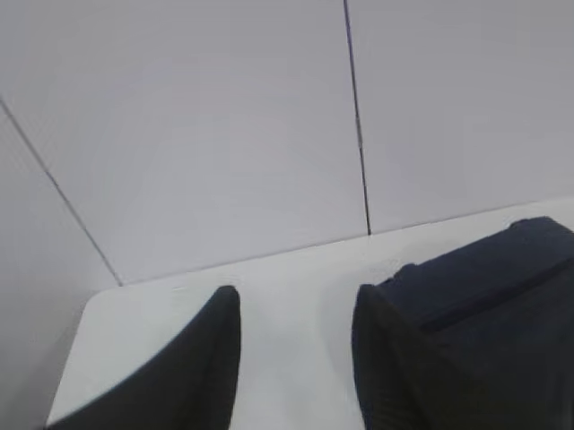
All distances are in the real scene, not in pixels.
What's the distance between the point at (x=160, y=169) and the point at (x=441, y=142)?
Approximately 35 cm
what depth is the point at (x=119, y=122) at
Approximately 50 cm
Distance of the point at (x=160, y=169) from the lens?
Approximately 54 cm
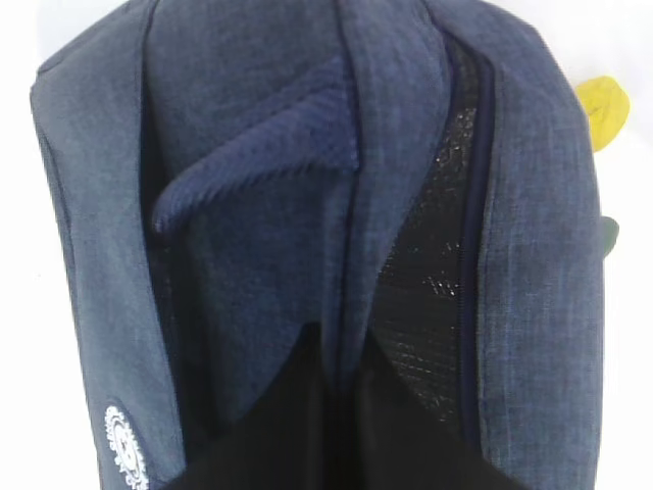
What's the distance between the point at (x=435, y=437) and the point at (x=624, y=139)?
Approximately 31 cm
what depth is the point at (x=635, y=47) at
Approximately 32 cm
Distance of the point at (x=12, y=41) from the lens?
Approximately 21 cm
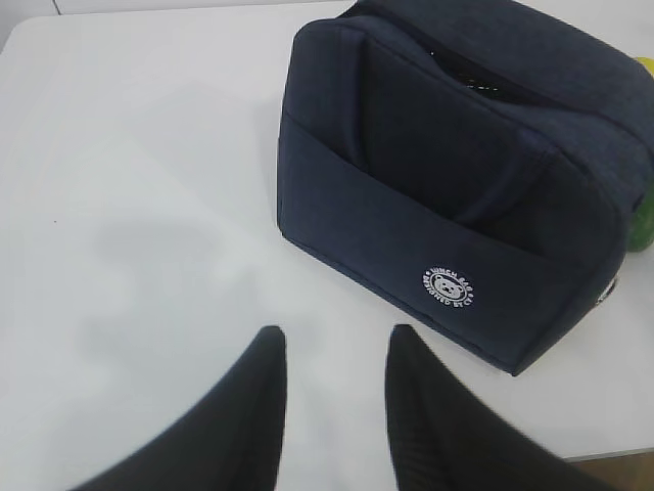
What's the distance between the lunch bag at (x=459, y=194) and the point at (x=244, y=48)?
Approximately 29 cm
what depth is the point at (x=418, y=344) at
Approximately 10 cm
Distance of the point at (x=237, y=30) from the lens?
Approximately 43 cm
